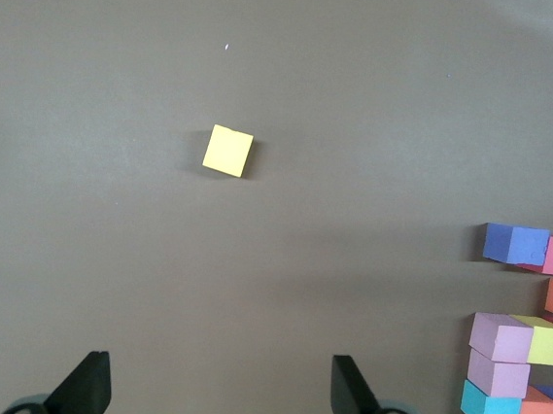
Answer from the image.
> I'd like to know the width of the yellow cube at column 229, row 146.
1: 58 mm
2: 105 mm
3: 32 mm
1
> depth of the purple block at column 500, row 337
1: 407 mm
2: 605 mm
2
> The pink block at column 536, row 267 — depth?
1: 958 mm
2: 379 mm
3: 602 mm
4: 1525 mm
3
